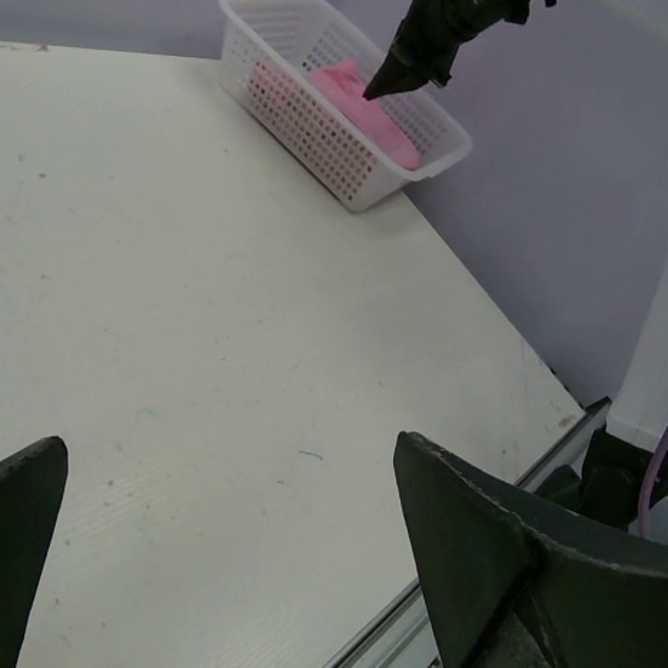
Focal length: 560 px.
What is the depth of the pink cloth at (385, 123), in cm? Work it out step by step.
Physical span ≈ 19.0 cm
Opposite edges: (327, 67), (419, 155)
Span in the image = √((419 − 327)² + (155 − 67)²) = 127 px
Distance from the camera = focal length × physical span ÷ span in the image = 560 × 19.0 ÷ 127 = 83.8 cm
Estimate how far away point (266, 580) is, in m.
0.411
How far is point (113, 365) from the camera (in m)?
0.453
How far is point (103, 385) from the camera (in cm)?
43.9
